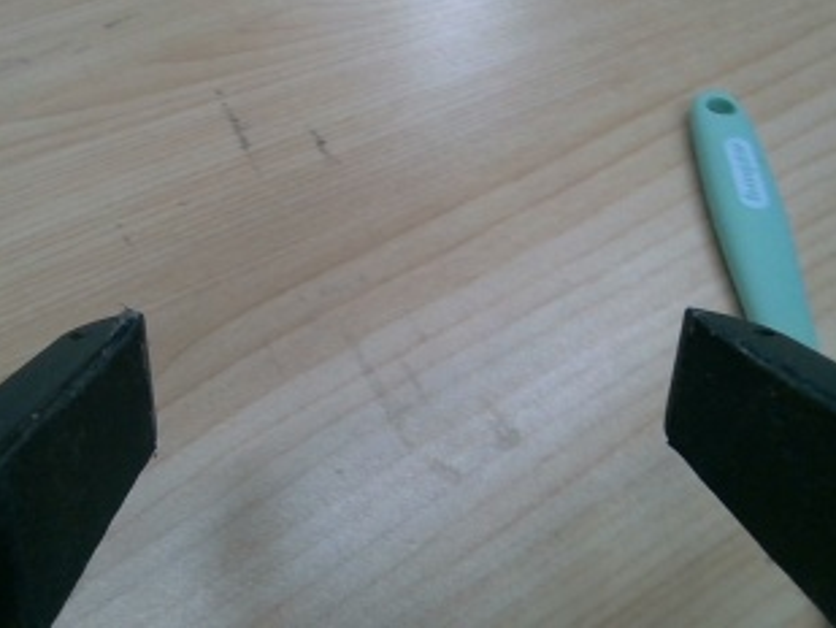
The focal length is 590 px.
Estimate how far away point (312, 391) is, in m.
0.141
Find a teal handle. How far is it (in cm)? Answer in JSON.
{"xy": [742, 193], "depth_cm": 15.5}
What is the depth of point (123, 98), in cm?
19.4
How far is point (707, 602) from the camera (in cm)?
11.5
